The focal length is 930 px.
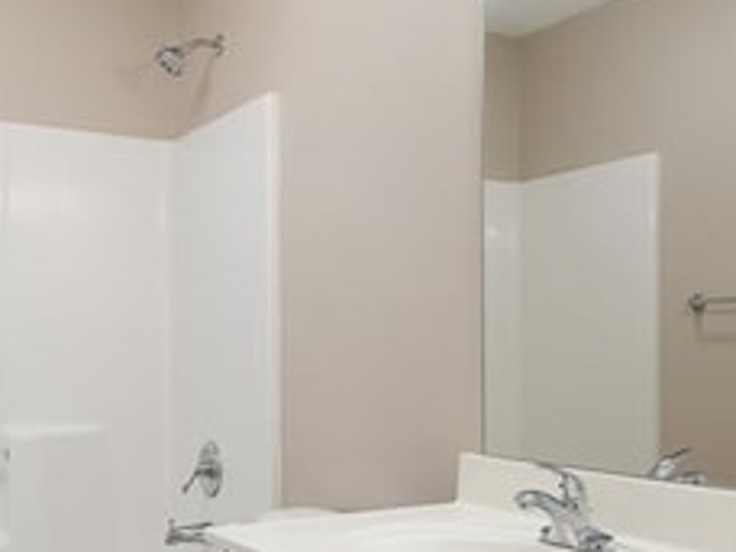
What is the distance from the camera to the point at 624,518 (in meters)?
1.50

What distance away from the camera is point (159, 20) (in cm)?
339

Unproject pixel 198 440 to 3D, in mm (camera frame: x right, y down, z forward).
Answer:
(-538, 546, 3053)

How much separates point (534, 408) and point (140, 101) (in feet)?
6.85

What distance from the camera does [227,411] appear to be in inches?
112

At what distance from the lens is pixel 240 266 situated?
9.18 ft

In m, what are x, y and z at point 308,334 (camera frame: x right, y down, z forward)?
(-0.15, 0.16, 2.46)

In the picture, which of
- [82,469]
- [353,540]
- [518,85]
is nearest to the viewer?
[353,540]

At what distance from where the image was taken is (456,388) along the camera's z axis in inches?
76.6

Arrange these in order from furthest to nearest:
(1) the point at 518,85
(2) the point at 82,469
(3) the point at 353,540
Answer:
(2) the point at 82,469
(1) the point at 518,85
(3) the point at 353,540

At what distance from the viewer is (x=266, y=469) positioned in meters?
2.58

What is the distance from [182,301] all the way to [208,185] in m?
0.42

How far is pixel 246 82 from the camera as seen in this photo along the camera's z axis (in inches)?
113

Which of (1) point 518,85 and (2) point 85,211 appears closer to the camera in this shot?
(1) point 518,85

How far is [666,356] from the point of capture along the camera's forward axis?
1.52 meters

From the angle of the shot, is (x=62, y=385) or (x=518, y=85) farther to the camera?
(x=62, y=385)

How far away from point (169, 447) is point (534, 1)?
2.07 meters

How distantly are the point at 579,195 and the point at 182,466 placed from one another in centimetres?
195

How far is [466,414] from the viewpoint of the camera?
75.3 inches

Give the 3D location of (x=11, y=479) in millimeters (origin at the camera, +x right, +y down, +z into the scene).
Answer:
(-1105, 651, 2992)

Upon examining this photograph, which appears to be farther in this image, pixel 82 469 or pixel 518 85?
pixel 82 469

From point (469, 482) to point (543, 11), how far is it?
0.93 meters

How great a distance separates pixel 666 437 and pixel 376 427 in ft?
2.77
